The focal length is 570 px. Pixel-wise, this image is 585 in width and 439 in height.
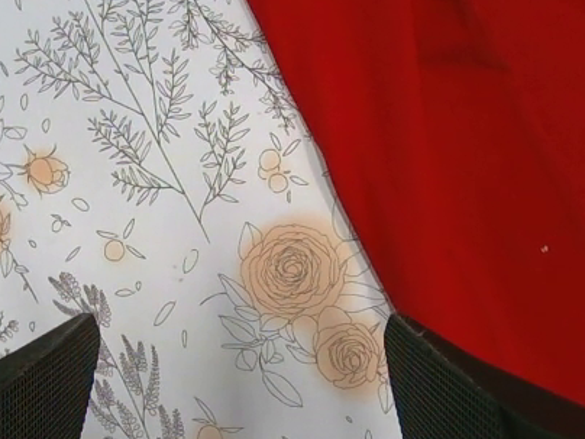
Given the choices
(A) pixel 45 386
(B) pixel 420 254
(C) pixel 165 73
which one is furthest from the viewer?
(C) pixel 165 73

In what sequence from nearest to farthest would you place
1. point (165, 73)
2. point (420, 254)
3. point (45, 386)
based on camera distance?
point (45, 386)
point (420, 254)
point (165, 73)

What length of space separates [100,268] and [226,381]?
0.072 m

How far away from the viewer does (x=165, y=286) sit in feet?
0.778

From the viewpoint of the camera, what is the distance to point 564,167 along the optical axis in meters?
0.239

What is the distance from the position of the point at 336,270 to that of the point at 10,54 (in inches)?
6.91

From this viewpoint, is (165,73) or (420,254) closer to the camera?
(420,254)

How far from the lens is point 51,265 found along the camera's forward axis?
23.9 centimetres

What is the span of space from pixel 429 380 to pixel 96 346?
8.4 cm

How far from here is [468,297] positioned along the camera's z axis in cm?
23.0

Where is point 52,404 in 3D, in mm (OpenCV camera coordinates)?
(-49, 38, 110)

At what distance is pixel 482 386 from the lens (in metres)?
0.096

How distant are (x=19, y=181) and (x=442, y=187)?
0.594 feet

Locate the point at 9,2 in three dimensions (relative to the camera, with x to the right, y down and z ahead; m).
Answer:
(-0.130, -0.100, 0.256)

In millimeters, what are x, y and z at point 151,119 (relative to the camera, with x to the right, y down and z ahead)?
(-62, -44, 247)

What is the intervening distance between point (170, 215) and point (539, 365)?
16.1cm

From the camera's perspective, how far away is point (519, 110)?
242mm

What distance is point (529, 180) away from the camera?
0.781 feet

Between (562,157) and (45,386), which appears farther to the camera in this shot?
(562,157)

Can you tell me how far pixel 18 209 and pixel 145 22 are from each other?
100 millimetres

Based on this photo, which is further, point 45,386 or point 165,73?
point 165,73

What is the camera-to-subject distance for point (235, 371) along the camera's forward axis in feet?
0.761

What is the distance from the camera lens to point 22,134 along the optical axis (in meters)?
0.247
